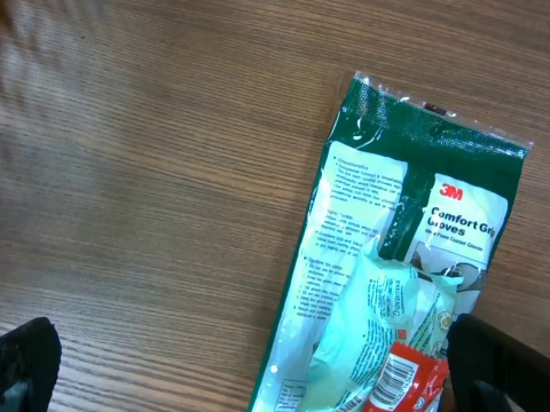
How far is the spot at (399, 182) from where the picture was taken (millimeters)? Answer in JSON. Answer: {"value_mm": 245}
Length of the straight line joining the spot at (335, 48) and the spot at (233, 379) (millimeters)? Answer in JSON. Answer: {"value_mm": 234}
Give the depth of the spot at (233, 379) relative to the camera. Report lengths in millimeters. Answer in JSON. Answer: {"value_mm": 250}
How far off is the spot at (335, 48) from whoever took this picture (millimeters)? Answer in JSON. Answer: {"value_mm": 253}
